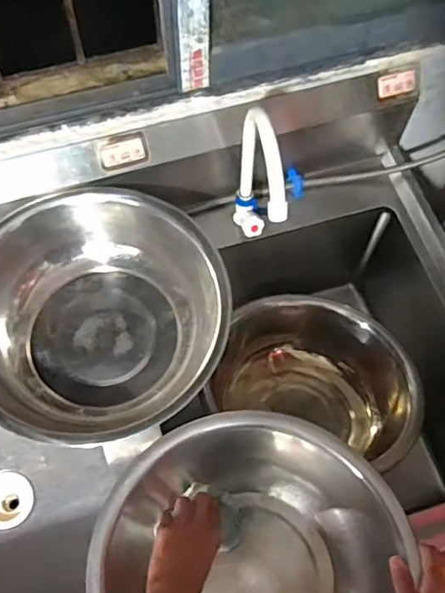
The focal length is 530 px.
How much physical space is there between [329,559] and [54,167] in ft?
2.29

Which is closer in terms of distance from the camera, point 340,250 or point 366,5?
point 366,5

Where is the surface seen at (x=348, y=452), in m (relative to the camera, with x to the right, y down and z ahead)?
(0.163, 0.203, 0.677)

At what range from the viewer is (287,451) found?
713mm

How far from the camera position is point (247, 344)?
0.94 meters

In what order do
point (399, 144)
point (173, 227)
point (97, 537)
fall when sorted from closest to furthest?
1. point (97, 537)
2. point (173, 227)
3. point (399, 144)

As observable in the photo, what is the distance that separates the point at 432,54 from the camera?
0.92 meters

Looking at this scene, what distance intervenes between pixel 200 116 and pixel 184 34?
5.97 inches

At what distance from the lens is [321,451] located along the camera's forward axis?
27.11 inches

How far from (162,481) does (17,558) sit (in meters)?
0.39

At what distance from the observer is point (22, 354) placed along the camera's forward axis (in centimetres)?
83.1

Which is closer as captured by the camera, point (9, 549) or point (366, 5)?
point (366, 5)

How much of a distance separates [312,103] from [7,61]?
94.1cm

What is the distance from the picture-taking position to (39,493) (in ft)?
3.30

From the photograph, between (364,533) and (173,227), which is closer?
(364,533)

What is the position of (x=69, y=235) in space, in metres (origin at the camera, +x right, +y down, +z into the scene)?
(-0.228, -0.088, 0.800)

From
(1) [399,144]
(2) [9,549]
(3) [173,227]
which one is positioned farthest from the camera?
(1) [399,144]

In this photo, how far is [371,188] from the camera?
1010mm

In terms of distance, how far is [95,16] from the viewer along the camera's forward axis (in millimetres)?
877

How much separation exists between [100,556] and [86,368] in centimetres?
29.9

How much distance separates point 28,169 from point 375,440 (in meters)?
0.72

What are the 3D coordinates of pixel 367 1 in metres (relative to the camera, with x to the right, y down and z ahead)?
(0.210, -0.424, 0.831)

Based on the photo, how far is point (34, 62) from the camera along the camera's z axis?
4.866 feet
